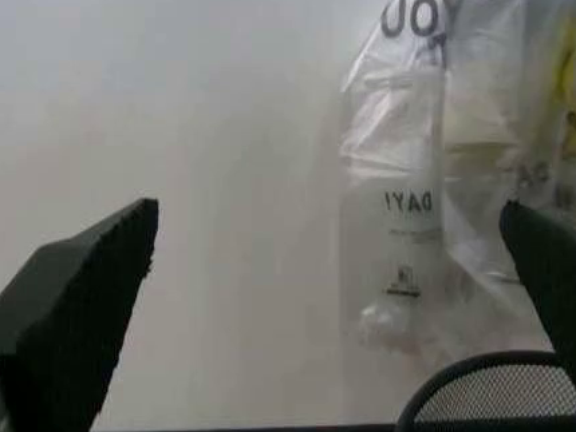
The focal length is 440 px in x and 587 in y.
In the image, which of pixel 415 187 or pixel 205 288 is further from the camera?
pixel 205 288

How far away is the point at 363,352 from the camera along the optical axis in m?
0.566

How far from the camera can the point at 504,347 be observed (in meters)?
0.536

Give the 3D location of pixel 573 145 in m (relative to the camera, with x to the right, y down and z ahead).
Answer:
(0.286, -0.053, 0.429)

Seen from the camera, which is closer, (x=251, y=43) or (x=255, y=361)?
(x=251, y=43)

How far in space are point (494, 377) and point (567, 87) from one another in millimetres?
235

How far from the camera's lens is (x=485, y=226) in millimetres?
482

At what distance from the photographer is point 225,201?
517mm

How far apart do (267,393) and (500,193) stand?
0.346m

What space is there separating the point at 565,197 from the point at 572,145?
4.1cm

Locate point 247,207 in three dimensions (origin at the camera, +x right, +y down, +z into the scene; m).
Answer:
(-0.048, -0.007, 0.519)

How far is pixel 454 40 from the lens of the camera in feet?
1.377

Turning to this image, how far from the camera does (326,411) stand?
591mm

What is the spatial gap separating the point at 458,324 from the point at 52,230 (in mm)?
485

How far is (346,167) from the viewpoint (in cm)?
45.0

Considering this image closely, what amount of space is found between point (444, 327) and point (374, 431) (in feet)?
0.613

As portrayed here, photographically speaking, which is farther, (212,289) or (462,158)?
(212,289)

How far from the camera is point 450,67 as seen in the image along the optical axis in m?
0.423

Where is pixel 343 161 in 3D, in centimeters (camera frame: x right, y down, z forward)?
(5.8, -4.3, 45.0)

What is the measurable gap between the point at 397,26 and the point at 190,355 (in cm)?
39.1

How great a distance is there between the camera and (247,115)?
0.492m
